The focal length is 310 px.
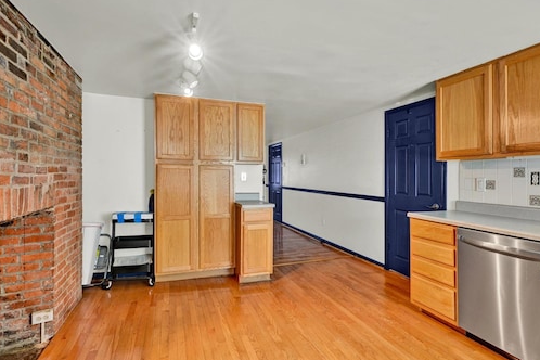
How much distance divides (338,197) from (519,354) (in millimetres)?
3249

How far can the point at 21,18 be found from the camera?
187cm

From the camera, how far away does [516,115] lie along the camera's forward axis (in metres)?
2.33

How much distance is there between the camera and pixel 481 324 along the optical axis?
7.47 feet

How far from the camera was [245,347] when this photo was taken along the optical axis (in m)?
2.28

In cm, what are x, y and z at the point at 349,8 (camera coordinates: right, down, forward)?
(46, -99, 173)

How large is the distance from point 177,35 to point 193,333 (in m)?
2.25

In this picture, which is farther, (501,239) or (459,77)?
(459,77)

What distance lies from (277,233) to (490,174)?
14.1 feet

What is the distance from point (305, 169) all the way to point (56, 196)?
4592 millimetres

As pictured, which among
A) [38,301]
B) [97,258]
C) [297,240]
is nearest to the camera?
[38,301]

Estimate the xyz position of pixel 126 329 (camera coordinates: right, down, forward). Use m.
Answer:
(-1.17, 1.22, 2.54)

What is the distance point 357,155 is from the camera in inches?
183

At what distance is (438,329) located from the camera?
254 centimetres

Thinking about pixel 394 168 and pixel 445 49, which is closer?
pixel 445 49

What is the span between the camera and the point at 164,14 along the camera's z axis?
181 centimetres

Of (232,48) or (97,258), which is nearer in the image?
(232,48)

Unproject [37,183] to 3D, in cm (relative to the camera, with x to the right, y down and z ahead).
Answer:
(-160, 2, 213)

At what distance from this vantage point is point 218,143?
3750 millimetres

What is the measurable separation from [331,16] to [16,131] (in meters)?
2.01

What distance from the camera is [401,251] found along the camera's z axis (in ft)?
12.5

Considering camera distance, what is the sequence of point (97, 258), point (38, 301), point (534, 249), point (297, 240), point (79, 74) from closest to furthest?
1. point (534, 249)
2. point (38, 301)
3. point (79, 74)
4. point (97, 258)
5. point (297, 240)

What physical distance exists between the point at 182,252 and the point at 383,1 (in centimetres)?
314
